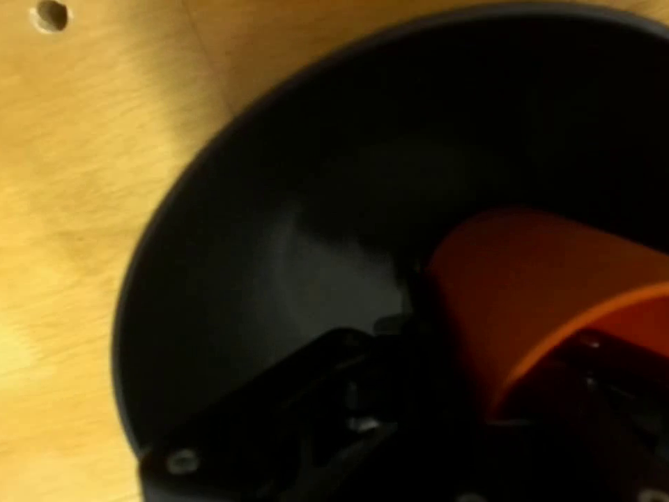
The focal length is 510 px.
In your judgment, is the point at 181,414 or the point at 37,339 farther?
the point at 37,339

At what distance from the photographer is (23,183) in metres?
0.18

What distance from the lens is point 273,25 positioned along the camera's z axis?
0.514 feet

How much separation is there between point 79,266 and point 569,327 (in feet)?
0.57

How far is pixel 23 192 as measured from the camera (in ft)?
0.60

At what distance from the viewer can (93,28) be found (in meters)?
0.16

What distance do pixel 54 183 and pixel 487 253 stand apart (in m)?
0.15

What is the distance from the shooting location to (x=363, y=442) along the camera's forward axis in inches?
4.80

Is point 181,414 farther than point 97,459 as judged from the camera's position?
No

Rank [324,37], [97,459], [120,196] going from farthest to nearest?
1. [97,459]
2. [120,196]
3. [324,37]

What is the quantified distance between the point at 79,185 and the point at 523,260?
0.491ft

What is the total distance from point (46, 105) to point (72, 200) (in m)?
0.03

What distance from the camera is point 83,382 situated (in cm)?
22.3

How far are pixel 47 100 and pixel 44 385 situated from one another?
125mm

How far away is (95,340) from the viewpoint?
0.21m

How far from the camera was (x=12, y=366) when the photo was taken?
220 millimetres

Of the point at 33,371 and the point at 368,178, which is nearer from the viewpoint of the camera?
the point at 368,178

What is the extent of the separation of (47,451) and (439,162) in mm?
221

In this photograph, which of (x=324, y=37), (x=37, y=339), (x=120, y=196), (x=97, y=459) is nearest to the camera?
(x=324, y=37)

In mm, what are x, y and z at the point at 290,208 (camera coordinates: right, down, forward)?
(-16, -15, 181)

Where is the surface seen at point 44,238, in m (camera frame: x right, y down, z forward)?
(-0.108, -0.005, 0.192)

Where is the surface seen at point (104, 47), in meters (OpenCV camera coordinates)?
(-0.072, -0.064, 0.162)

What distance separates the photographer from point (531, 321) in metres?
0.11
